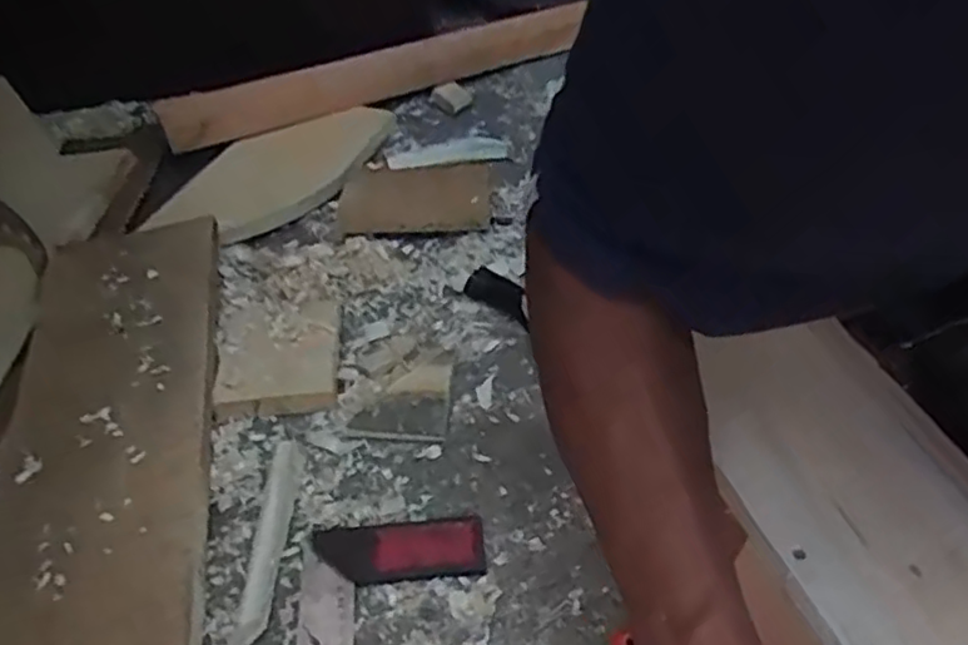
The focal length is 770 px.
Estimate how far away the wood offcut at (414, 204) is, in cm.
81.9
